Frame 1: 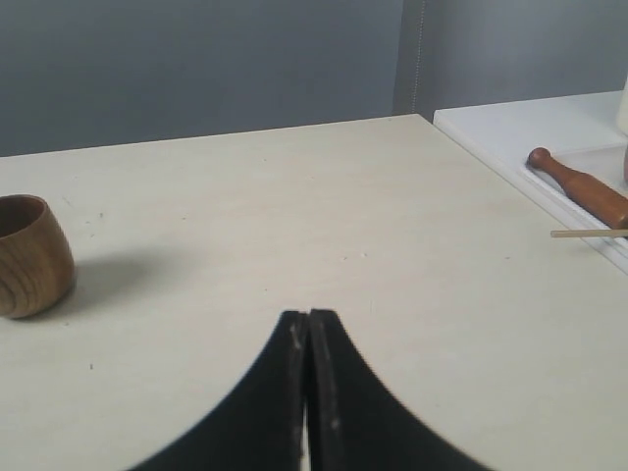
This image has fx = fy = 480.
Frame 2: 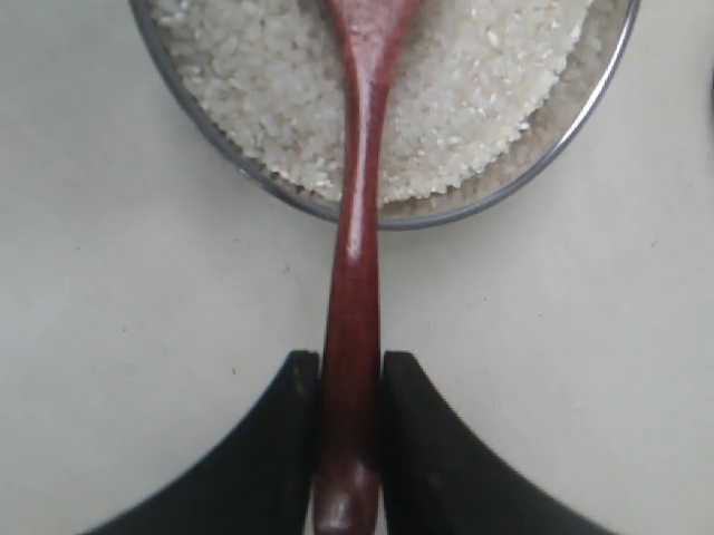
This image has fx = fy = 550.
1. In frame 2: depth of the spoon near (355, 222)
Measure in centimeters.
around 11.3 cm
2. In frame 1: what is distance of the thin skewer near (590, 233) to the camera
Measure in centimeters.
around 42.5 cm
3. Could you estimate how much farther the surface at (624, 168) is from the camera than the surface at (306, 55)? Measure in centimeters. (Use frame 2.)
around 13.3 cm
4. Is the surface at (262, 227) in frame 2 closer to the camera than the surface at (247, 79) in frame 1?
yes
